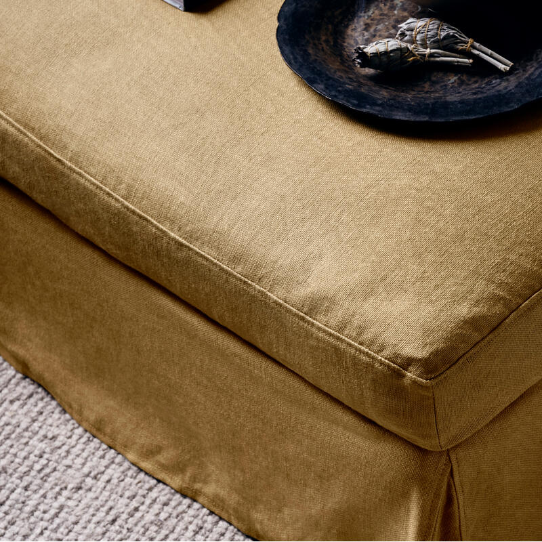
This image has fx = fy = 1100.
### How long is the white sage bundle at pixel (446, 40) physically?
~0.130 m

